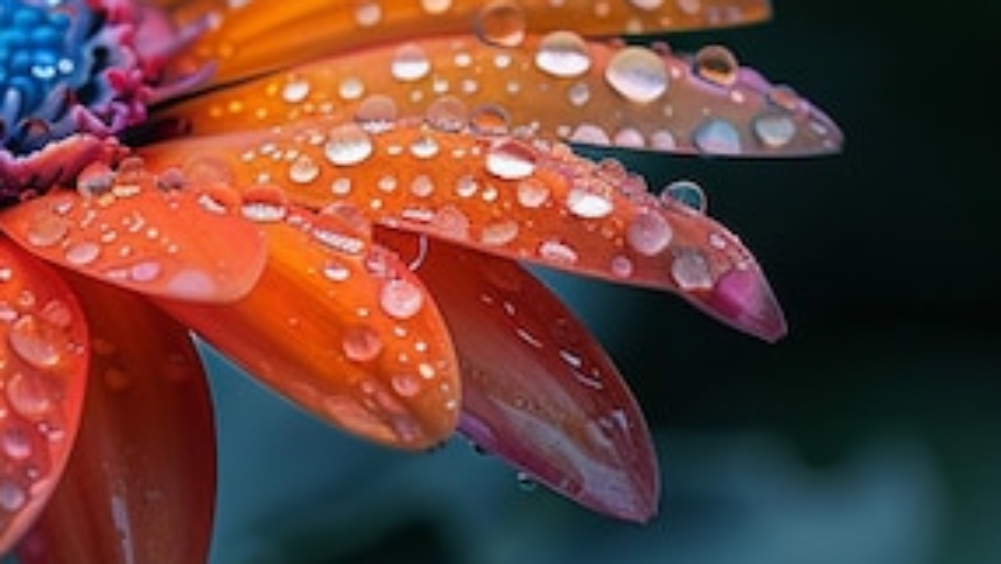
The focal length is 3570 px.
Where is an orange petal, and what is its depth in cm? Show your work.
Pixel: (540, 96)
Opposite edges: (176, 110), (834, 124)
Span in the image = sqrt((834 - 176)^2 + (124 - 110)^2) = 658 px
Actual span ≈ 2.4 cm
Depth = focal length * actual span / span in the image = 3570 * 2.4 / 658 = 13.0 cm
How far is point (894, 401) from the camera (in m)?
0.188
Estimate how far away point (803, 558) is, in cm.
16.1
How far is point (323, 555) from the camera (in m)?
0.165
